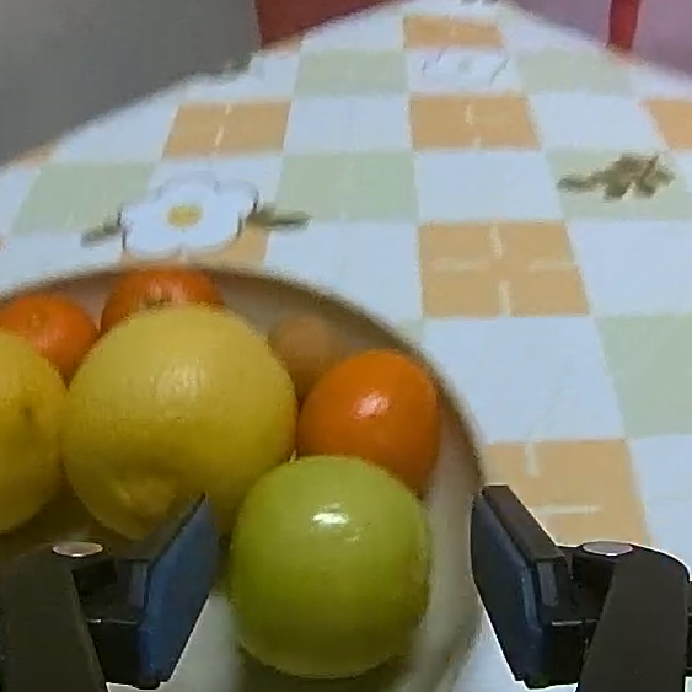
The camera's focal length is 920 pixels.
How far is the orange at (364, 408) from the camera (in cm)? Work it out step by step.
True size ≈ 3.3 cm
Endpoints: (310, 390), (440, 434)
Size in the image = √((440 − 310)² + (434 − 390)²) = 137 px
Distance = focal length × true size / size in the image = 920 × 3.3 / 137 = 22.2 cm
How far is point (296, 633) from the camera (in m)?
0.172
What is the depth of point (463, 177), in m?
0.365
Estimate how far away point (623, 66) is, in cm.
44.2
